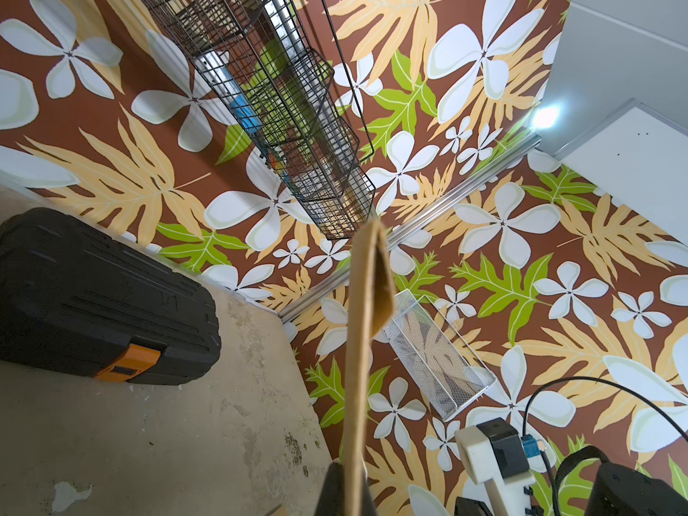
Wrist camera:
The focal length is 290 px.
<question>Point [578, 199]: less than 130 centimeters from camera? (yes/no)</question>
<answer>yes</answer>
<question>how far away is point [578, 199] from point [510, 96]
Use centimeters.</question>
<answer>approx 31.7 centimeters</answer>
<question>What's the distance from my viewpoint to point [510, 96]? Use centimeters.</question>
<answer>That's 69.0 centimeters.</answer>
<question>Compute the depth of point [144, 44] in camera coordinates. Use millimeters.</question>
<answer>Point [144, 44] sits about 343 millimeters away.</answer>
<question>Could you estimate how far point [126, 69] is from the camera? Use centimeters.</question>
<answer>Maybe 35.1 centimeters.</answer>
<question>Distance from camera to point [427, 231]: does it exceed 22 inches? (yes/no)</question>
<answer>yes</answer>
